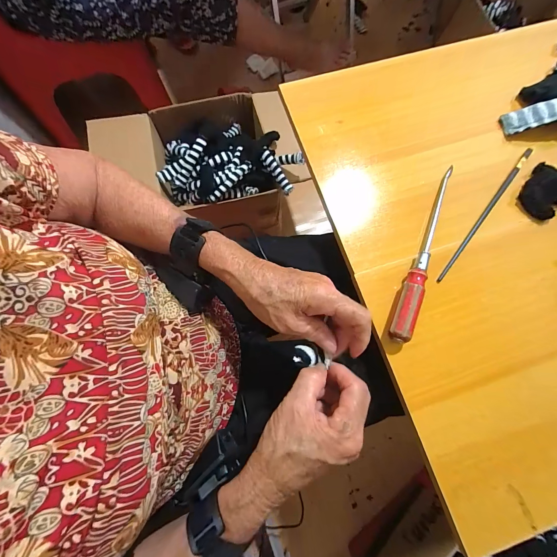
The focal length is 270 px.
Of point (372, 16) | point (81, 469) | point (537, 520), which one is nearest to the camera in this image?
point (81, 469)

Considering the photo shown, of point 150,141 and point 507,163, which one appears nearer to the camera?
point 507,163

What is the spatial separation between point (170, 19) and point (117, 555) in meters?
0.973

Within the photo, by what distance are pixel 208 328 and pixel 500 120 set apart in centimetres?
48.8

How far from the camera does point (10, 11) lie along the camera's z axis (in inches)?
23.52

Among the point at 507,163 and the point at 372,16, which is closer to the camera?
the point at 507,163

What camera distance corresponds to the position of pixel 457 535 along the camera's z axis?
257 mm

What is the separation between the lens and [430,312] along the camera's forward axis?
0.315 metres

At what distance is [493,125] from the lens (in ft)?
1.273

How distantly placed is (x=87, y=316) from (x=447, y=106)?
51.1cm

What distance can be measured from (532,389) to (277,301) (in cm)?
29.9

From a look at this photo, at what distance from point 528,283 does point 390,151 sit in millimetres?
237

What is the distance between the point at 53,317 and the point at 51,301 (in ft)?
0.034

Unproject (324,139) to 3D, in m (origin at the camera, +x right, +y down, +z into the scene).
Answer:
(0.064, -0.193, 0.376)

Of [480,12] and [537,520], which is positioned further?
[480,12]

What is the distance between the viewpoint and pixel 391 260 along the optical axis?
0.332m

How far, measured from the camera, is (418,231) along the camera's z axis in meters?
0.340

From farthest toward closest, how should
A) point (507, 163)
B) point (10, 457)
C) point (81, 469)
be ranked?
point (507, 163) → point (81, 469) → point (10, 457)

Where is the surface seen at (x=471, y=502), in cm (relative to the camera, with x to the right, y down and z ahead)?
(18.9, 22.0, 26.7)

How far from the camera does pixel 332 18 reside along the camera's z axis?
3.840ft

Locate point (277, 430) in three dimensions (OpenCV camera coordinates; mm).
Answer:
(-1, 124, 222)

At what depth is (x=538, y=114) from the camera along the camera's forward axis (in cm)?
36.5

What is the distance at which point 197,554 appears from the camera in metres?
0.215
